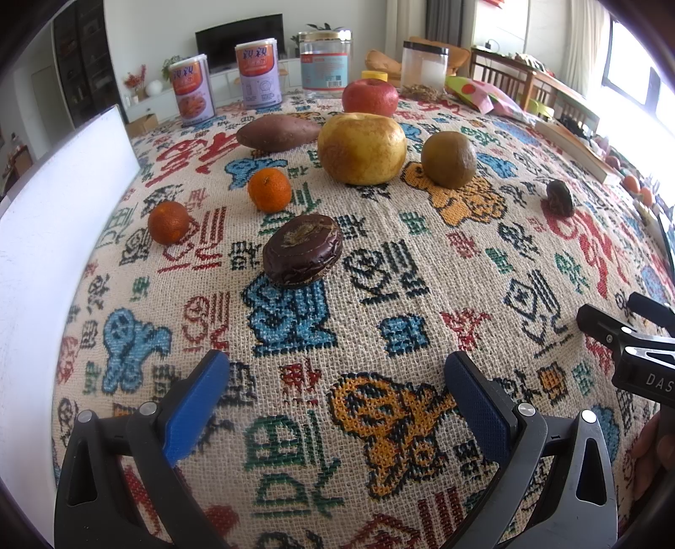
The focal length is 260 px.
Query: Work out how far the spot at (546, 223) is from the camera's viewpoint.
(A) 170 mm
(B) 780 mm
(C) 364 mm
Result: (A)
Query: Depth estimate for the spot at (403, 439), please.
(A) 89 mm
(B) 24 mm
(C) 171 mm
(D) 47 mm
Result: (A)
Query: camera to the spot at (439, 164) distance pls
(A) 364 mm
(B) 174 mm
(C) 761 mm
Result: (B)
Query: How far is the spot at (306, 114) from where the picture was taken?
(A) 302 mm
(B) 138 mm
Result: (A)
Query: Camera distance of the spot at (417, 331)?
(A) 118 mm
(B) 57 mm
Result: (A)
